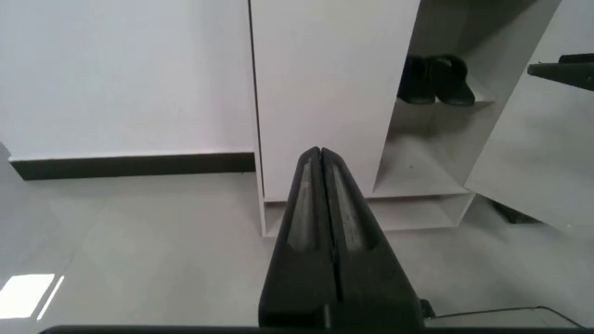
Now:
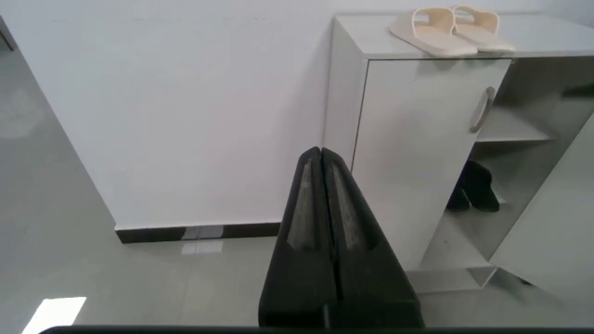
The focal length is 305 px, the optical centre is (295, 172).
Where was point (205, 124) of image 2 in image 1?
[96, 0]
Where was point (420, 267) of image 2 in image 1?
[376, 192]
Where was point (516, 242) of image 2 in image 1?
[495, 154]
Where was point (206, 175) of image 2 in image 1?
[111, 82]
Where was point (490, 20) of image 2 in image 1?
out of view
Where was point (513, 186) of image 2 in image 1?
[491, 80]
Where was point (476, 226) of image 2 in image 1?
[449, 150]
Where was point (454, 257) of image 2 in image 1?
[421, 182]
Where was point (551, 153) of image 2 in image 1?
[538, 14]
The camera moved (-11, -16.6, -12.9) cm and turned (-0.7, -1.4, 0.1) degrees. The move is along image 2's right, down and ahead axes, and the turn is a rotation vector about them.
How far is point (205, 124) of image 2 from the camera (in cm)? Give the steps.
Match in image 1: (96, 0)
Lens distortion: small
Without the rotation = (96, 0) rotated by (0.7, 1.4, -0.1) degrees = (105, -2)
Shift in y = -2 - 124 = -126 px
Pixels from centre = -2 - 172 = -174 px
Depth = (focal length * move down - pixels from centre * move ahead) / shift = (305 * (-16.6) - (-174) * (-12.9)) / (-126) = (-5063 - 2244.6) / (-126) = -7307.6 / (-126) = 58.0 cm
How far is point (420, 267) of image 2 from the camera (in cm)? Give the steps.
Match in image 1: (376, 192)
Lens distortion: small
Without the rotation = (376, 192) rotated by (0.7, 1.4, -0.1) degrees = (384, 188)
Shift in y = 188 - 267 = -79 px
Pixels from centre = 188 - 172 = 16 px
Depth = (focal length * move down - pixels from centre * move ahead) / shift = (305 * (-16.6) - 16 * (-12.9)) / (-79) = (-5063 - (-206.4)) / (-79) = -4856.6 / (-79) = 61.5 cm
